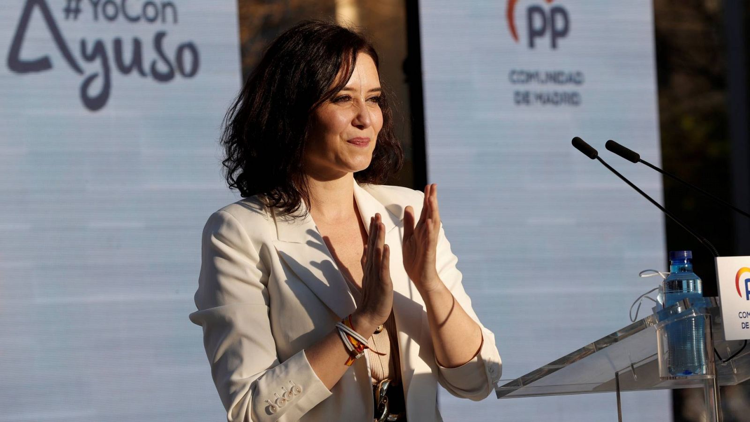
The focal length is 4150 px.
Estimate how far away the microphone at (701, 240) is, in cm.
660.5
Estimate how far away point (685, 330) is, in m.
6.492
